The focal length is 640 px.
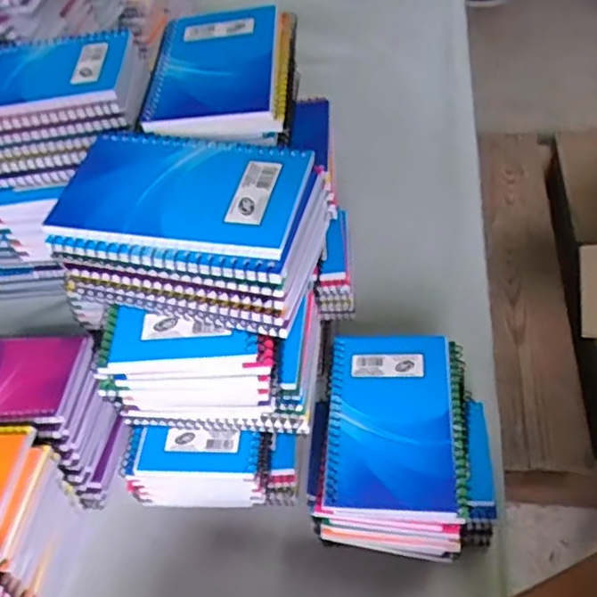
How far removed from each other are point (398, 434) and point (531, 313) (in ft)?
3.460

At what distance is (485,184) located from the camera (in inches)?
63.21

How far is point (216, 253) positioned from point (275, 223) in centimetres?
3.3

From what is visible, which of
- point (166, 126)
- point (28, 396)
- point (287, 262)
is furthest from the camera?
point (28, 396)

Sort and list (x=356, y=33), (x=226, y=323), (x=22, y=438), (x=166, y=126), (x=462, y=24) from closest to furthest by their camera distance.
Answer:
(x=226, y=323), (x=166, y=126), (x=22, y=438), (x=462, y=24), (x=356, y=33)

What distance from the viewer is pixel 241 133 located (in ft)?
1.296

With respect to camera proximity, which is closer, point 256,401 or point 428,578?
point 256,401

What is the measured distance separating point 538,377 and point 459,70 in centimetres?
67.9

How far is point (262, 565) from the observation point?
0.499 metres

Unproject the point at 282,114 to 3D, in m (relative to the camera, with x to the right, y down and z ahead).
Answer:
(-0.010, -0.113, 0.393)

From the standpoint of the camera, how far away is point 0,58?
469 mm

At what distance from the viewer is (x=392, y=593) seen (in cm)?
47.6

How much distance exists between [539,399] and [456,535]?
95.4 centimetres

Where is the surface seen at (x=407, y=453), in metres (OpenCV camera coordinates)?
(0.070, 0.099, 0.411)

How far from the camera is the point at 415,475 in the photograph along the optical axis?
1.314ft

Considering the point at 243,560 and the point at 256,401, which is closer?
the point at 256,401

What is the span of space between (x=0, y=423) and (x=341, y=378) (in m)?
0.255

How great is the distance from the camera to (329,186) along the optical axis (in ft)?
1.466

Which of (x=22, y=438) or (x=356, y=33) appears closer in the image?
(x=22, y=438)

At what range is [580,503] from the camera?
125.5 centimetres

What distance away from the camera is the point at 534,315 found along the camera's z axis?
54.11 inches

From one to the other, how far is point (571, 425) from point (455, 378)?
92.5 centimetres

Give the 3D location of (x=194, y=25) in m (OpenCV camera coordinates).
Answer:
(-0.075, -0.198, 0.463)
